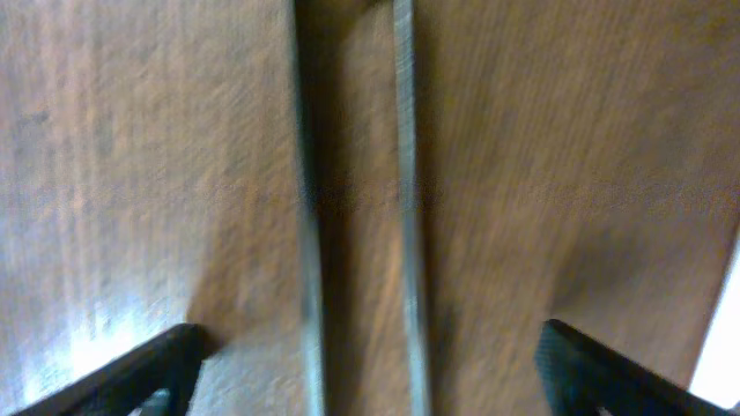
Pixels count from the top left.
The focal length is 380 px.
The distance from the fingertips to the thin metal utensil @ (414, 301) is 0.6 inches.
